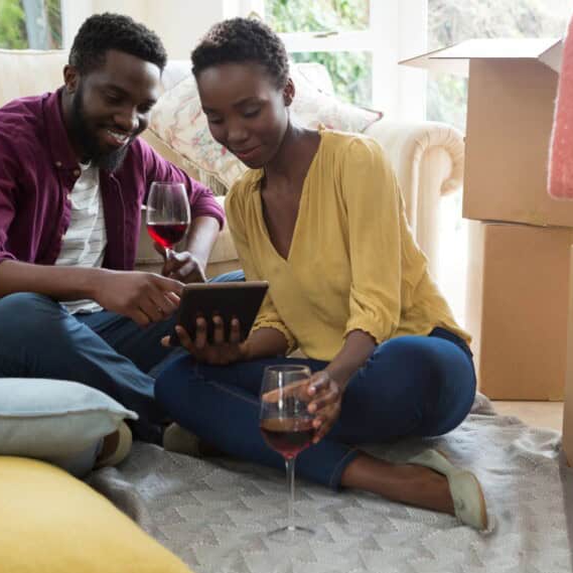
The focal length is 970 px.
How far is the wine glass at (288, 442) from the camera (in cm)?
120.1
